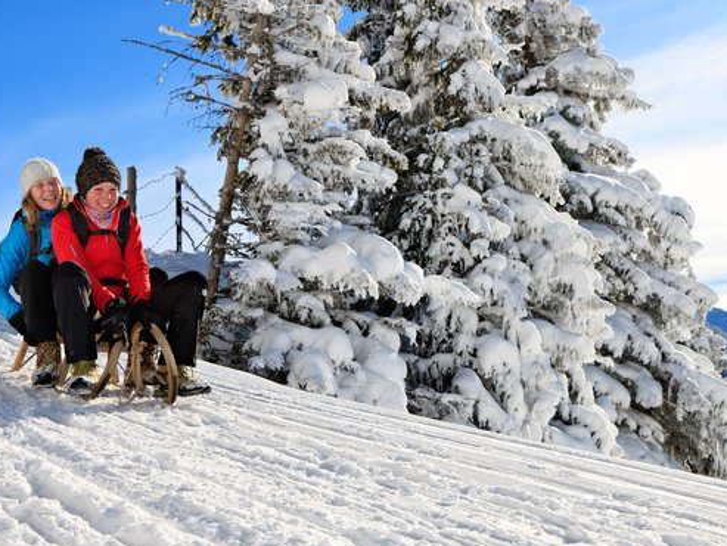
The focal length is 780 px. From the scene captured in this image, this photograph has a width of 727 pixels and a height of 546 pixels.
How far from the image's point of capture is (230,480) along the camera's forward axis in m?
3.35

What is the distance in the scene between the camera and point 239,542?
8.60 feet

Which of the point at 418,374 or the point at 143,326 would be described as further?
the point at 418,374

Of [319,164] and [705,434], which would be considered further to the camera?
[705,434]

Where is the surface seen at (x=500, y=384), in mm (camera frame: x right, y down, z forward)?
(1848, 1501, 10676)

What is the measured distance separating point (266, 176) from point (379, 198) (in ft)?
11.2

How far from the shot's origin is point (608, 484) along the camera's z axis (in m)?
3.78

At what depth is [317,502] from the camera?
313 centimetres

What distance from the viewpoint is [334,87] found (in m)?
9.98

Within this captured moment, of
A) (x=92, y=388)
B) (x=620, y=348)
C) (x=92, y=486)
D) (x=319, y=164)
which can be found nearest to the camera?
(x=92, y=486)

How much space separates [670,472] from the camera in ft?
14.5

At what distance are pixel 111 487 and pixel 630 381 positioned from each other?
12.4m

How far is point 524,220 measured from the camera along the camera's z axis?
11.7m

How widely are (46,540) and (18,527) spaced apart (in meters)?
0.16

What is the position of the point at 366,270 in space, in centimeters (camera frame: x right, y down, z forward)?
(3, -3, 917)

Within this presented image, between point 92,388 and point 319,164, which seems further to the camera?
point 319,164

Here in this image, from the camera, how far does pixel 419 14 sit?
12.4 metres

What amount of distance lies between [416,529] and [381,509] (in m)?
0.26

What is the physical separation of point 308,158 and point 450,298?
2615mm

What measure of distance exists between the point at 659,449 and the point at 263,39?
31.1ft

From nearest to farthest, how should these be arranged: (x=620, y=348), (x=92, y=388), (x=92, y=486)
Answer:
(x=92, y=486)
(x=92, y=388)
(x=620, y=348)

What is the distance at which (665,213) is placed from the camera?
1496cm

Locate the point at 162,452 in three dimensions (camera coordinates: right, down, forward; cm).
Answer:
(-94, 84, 367)
